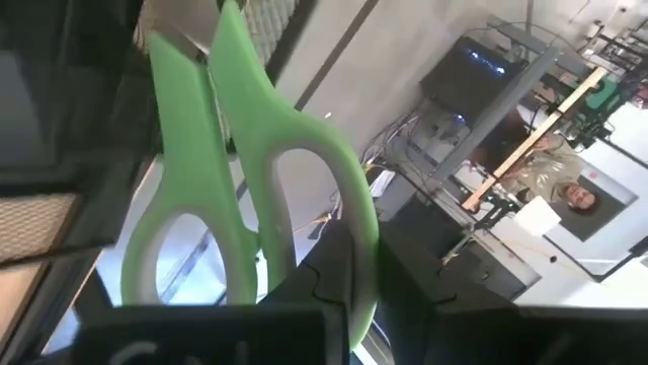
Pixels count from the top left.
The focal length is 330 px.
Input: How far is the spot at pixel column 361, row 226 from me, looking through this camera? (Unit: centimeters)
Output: about 9 cm
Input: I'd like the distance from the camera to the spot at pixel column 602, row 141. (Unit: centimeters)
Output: about 248 cm
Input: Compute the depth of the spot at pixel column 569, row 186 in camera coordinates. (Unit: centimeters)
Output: about 261 cm
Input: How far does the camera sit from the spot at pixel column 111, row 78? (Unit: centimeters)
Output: about 17 cm
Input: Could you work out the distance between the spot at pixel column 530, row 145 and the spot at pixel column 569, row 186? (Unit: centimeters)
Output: about 73 cm
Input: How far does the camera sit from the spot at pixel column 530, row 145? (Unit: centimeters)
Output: about 223 cm
